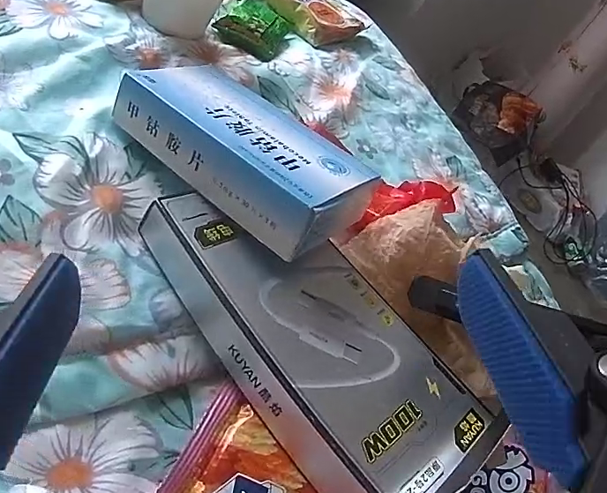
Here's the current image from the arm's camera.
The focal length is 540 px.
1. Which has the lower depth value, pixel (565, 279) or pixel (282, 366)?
Pixel (282, 366)
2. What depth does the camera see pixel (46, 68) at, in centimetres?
Roughly 27.4 cm
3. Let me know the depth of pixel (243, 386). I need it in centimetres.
Roughly 23.2 cm
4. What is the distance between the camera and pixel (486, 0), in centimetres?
Roughly 144.9 cm
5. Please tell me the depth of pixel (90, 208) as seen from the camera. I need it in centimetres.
Roughly 24.6 cm
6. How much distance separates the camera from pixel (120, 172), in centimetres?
Roughly 26.8 cm
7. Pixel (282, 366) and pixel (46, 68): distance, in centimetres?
Roughly 21.0 cm
